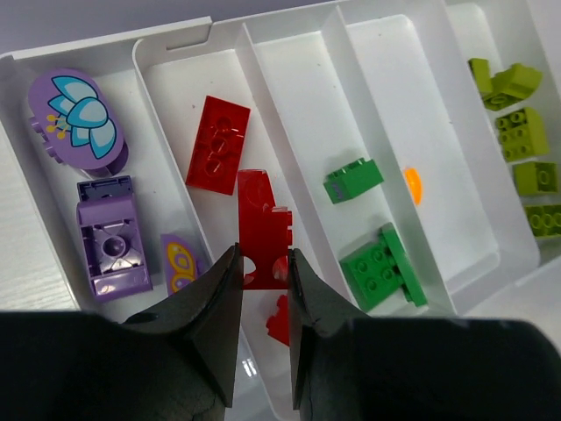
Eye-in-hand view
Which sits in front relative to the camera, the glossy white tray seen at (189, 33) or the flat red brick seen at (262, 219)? the flat red brick
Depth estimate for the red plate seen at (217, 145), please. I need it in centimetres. ~23.6 cm
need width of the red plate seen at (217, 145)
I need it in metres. ~0.031 m
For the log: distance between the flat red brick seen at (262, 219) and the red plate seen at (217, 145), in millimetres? ~120 mm
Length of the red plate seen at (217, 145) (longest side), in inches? ~2.5 in
